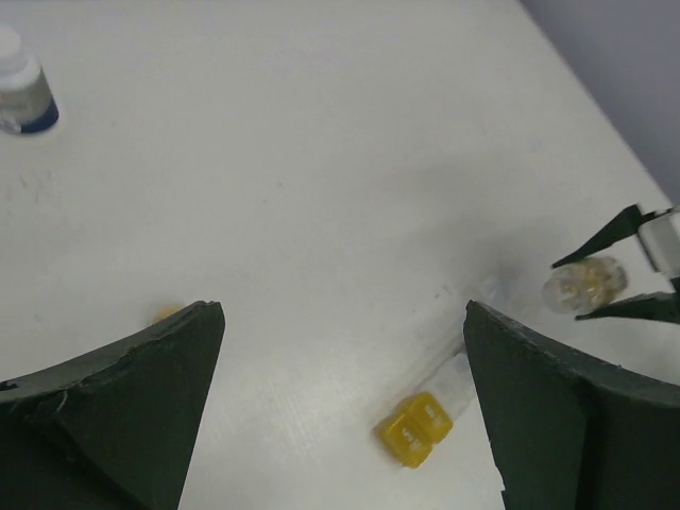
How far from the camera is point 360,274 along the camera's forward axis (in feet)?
1.429

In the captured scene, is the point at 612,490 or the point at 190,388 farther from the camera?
the point at 190,388

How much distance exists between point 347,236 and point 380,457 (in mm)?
218

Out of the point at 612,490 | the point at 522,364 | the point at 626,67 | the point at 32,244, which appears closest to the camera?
the point at 612,490

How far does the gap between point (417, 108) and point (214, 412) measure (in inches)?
17.75

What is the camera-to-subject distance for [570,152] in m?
0.637

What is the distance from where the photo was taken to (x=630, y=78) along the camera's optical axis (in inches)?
27.59

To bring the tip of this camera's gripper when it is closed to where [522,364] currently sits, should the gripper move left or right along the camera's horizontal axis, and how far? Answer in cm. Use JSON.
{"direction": "right", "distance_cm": 4.4}

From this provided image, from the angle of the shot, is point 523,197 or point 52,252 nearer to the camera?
point 52,252

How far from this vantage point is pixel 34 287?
335 mm

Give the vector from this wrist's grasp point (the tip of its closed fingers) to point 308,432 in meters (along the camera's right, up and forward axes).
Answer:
(-0.027, -0.131, 0.208)

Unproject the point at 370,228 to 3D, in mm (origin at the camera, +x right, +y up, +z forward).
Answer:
(33, 33, 462)

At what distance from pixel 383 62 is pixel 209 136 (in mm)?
283

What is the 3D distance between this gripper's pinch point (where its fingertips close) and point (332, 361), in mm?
252

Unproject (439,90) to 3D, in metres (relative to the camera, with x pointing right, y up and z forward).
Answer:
(0.142, 0.242, 0.596)

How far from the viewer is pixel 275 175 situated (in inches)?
17.75

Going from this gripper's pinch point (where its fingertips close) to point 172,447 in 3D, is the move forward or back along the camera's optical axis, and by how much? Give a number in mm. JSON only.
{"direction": "back", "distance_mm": 41}

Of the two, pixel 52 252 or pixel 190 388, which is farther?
pixel 52 252

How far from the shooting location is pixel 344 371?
0.389 m

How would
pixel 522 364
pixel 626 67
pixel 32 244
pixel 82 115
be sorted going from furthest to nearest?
pixel 626 67 > pixel 82 115 > pixel 32 244 > pixel 522 364

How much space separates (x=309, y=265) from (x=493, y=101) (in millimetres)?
414

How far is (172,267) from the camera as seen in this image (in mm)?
377

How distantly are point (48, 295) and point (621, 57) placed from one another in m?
0.888

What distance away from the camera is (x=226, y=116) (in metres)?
0.462

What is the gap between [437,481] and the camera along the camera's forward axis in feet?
1.230

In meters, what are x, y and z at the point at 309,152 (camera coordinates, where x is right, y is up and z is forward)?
(-0.035, 0.122, 0.478)

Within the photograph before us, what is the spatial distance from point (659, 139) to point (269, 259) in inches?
27.47
